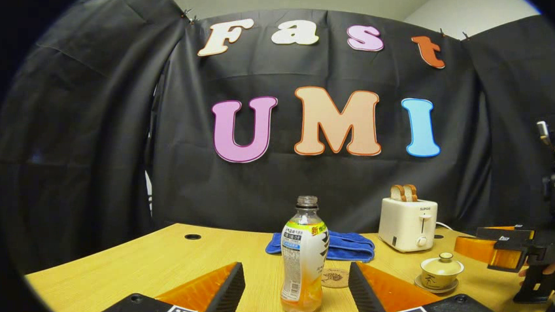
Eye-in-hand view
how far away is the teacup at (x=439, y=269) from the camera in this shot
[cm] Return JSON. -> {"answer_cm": 20.2}
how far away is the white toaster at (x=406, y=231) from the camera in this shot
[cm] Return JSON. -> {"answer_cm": 42.0}
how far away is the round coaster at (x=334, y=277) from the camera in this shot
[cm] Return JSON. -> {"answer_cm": 31.5}
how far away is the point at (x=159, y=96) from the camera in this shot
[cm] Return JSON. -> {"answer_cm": 82.2}
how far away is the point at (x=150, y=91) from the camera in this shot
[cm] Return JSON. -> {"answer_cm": 79.1}
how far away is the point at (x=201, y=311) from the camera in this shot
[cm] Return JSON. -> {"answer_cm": 7.0}
